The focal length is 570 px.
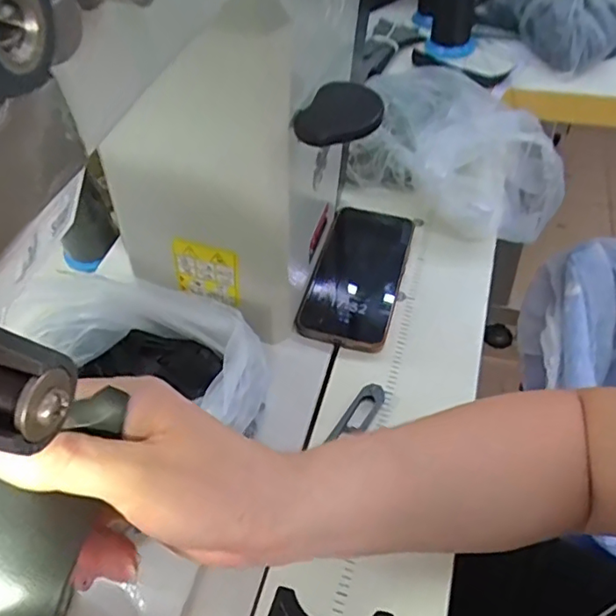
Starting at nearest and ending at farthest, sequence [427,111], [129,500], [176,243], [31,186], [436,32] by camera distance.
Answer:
[31,186], [129,500], [176,243], [427,111], [436,32]

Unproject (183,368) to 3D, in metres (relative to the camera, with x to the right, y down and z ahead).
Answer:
(-0.095, 0.046, 0.439)

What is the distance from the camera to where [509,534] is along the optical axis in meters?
0.32

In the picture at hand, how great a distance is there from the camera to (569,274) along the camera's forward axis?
0.74m

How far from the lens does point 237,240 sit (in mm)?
396

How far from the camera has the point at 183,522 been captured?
212 millimetres

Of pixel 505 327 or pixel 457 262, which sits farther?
pixel 505 327

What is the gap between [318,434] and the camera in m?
0.45

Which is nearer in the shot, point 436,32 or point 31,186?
point 31,186

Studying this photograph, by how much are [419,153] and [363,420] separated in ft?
0.90

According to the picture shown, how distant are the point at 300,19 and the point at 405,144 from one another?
0.26m

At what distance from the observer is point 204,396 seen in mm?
387

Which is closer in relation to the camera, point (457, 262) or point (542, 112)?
point (457, 262)

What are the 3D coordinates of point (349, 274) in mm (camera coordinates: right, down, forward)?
(44, -35, 603)

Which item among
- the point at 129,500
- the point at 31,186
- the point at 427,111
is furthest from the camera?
the point at 427,111

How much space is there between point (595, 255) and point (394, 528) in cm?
60.4

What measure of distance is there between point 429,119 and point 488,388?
0.86 m

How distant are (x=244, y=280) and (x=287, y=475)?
0.21 metres

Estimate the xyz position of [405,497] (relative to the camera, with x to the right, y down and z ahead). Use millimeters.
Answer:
(46, 88, 267)

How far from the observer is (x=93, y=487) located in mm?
210

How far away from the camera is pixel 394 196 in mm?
591

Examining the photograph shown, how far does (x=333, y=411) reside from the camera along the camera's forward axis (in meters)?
0.46

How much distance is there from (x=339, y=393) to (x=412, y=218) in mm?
208
